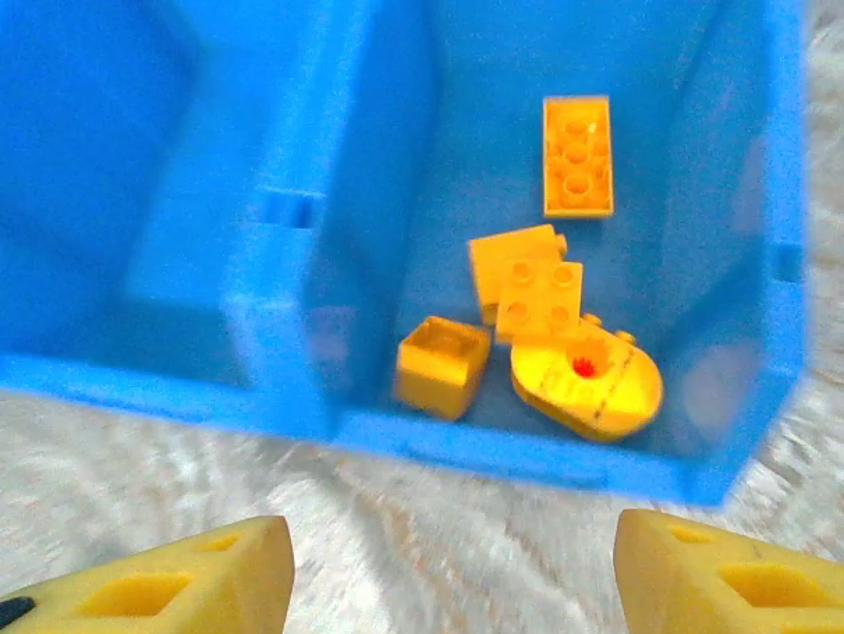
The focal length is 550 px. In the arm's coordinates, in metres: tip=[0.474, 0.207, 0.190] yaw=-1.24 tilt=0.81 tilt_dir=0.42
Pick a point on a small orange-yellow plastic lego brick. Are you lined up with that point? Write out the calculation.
Small orange-yellow plastic lego brick: at (577, 166)
Going straight down, the gripper lands at: (488, 539)
Offset right in the image ~ 0.052 m
Offset up in the image ~ 0.168 m
Image right, in the arm's axes = (cos(yaw), sin(yaw)) = (cos(-1.24), sin(-1.24)) = (0.325, -0.946)
Image up, in the arm's axes = (-sin(yaw), cos(yaw)) = (0.946, 0.325)
Move = offset right * image right + offset up * image up = 0.052 * (0.325, -0.946) + 0.168 * (0.946, 0.325) = (0.176, 0.005) m
Target = tip + move = (0.474, 0.207) + (0.176, 0.005) = (0.650, 0.212) m
Distance to move = sqrt(0.176**2 + 0.005**2) = 0.176 m
Lined up (within 0.02 m)? 0.176 >= 0.02, so no
